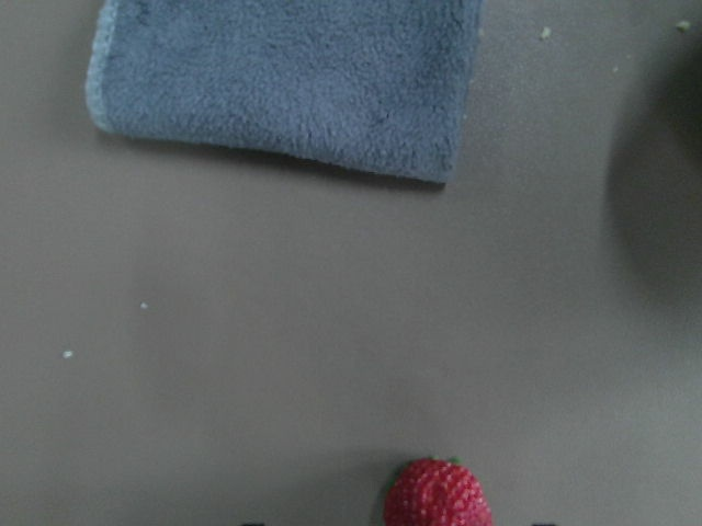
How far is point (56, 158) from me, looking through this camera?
18cm.

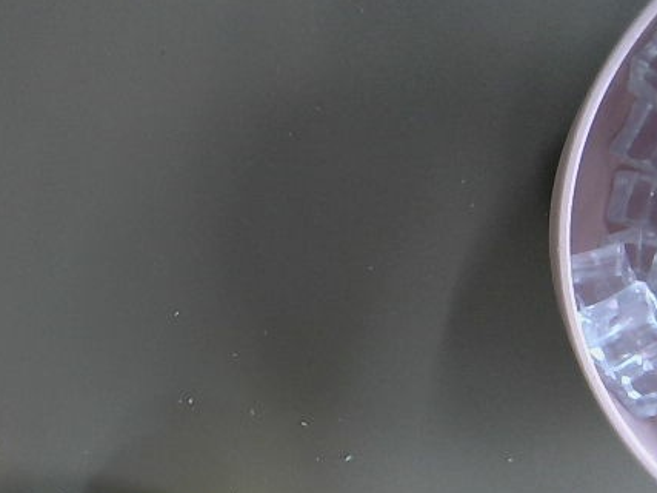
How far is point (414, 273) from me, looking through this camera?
31cm.

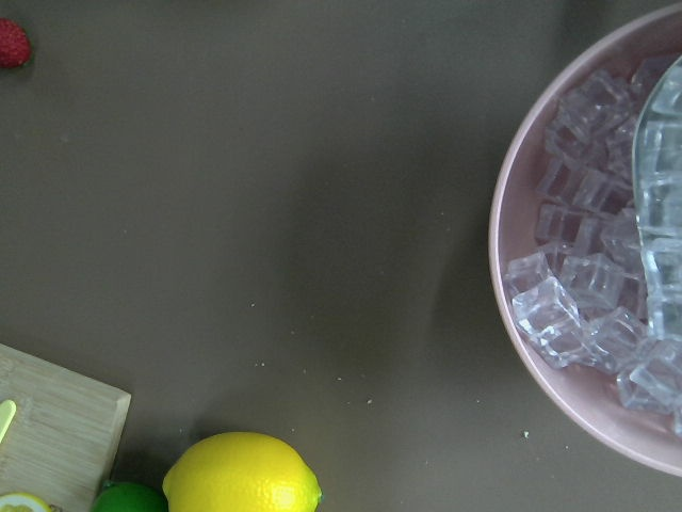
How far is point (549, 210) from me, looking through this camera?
28cm.

